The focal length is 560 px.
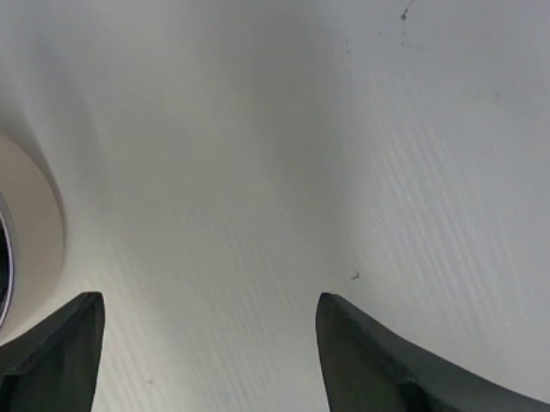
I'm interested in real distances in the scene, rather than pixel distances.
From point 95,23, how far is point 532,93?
202 mm

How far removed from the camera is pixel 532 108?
0.265 metres

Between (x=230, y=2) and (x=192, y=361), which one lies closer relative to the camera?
(x=230, y=2)

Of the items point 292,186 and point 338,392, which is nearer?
point 338,392

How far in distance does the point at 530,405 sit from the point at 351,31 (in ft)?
0.686

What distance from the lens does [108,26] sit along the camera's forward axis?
259mm

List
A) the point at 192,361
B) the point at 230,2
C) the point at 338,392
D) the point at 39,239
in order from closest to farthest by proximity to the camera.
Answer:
the point at 338,392 → the point at 39,239 → the point at 230,2 → the point at 192,361

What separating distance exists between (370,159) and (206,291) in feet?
0.332

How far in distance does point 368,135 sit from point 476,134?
0.159 ft

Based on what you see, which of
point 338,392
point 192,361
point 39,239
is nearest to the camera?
point 338,392

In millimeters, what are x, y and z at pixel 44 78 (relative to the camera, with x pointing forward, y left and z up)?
(261, 111, 62)

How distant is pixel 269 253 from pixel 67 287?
0.104 meters

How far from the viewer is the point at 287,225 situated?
0.271 m

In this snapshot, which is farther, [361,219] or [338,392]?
[361,219]

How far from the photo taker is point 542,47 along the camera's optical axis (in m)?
0.262

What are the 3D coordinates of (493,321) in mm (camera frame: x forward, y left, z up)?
(277, -105, -56)

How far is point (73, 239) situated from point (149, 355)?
71 mm

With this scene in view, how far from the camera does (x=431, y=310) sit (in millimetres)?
276

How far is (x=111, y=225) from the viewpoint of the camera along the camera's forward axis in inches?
10.62

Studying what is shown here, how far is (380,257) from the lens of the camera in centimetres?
27.3

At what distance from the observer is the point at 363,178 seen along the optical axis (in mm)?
268

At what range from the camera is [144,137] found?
0.869 ft

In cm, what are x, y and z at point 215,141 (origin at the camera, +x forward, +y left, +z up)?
(26.6, 2.9, 3.1)
